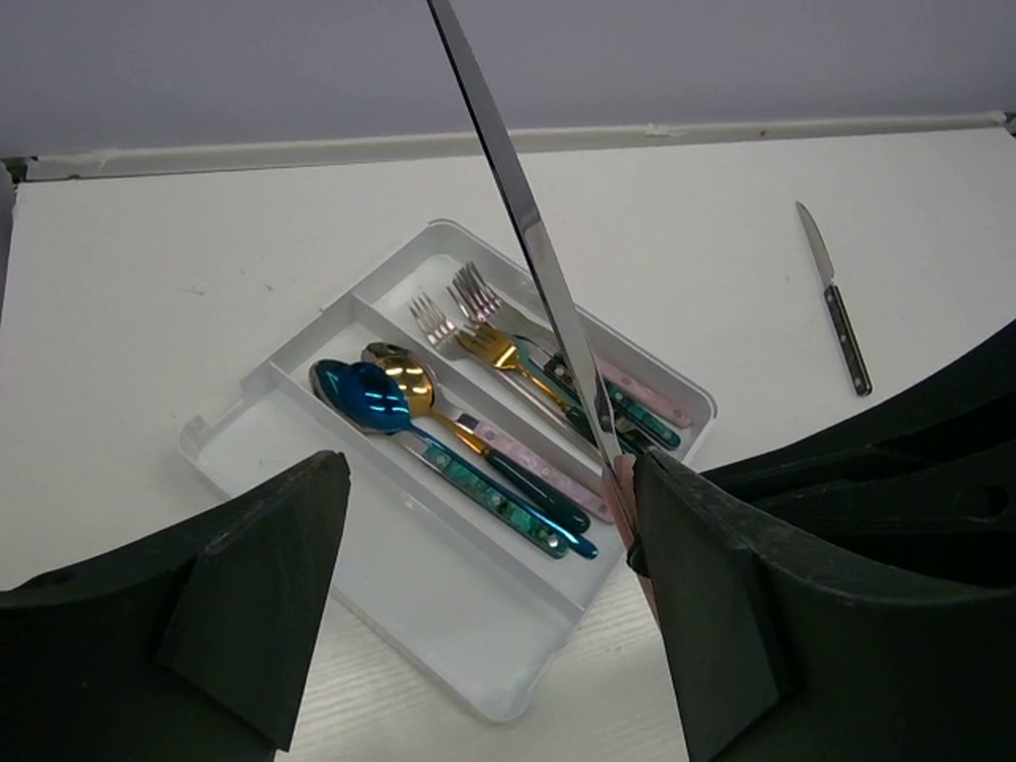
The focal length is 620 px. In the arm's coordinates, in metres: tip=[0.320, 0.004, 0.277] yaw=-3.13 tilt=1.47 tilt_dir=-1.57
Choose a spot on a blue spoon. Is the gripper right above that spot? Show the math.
Blue spoon: at (357, 389)
Where the gripper would land: (440, 657)
Error right in the picture ≈ -0.064 m
Error up in the picture ≈ 0.155 m
Picture right, in the arm's axes = (cos(yaw), sin(yaw)) = (cos(-3.13), sin(-3.13)) = (-1.000, -0.012)
Picture up, in the arm's axes = (-sin(yaw), cos(yaw)) = (0.012, -1.000)
Move = error right * picture right + error up * picture up = -0.064 * (-1.000, -0.012) + 0.155 * (0.012, -1.000) = (0.066, -0.154) m
Target = tip + move = (0.320, 0.004) + (0.066, -0.154) = (0.386, -0.150) m
Distance to move = sqrt(0.066^2 + (-0.154)^2) = 0.168 m
Lined up (within 0.02 m)? 0.168 >= 0.02, so no
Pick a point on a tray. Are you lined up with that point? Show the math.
Tray: at (438, 578)
Where the gripper would land: (440, 657)
Error right in the picture ≈ -0.003 m
Error up in the picture ≈ 0.045 m
Picture right, in the arm's axes = (cos(yaw), sin(yaw)) = (cos(-3.13), sin(-3.13)) = (-1.000, -0.012)
Picture up, in the arm's axes = (-sin(yaw), cos(yaw)) = (0.012, -1.000)
Move = error right * picture right + error up * picture up = -0.003 * (-1.000, -0.012) + 0.045 * (0.012, -1.000) = (0.004, -0.045) m
Target = tip + move = (0.320, 0.004) + (0.004, -0.045) = (0.324, -0.041) m
Distance to move = sqrt(0.004^2 + (-0.045)^2) = 0.045 m
Lined up (within 0.02 m)? 0.045 >= 0.02, so no
